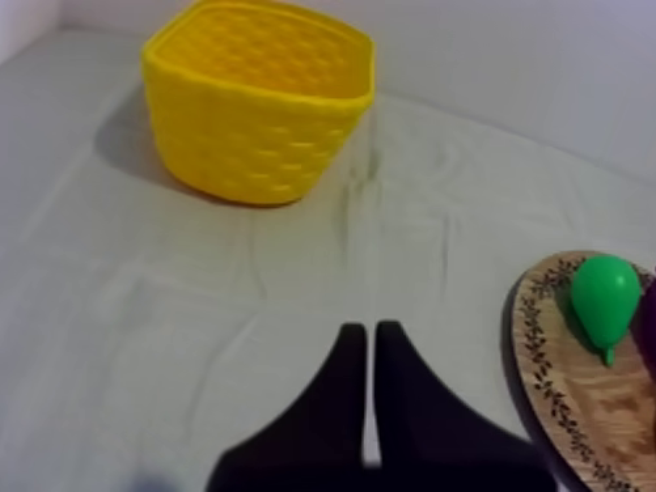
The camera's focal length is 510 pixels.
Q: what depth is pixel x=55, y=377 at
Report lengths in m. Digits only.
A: 0.28
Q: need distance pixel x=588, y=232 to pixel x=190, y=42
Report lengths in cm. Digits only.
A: 50
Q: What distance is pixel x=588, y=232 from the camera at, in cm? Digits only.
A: 55
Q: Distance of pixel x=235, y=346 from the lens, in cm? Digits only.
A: 33
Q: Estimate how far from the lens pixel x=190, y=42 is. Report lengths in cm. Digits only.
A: 47
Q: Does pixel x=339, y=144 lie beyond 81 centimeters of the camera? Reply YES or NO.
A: NO
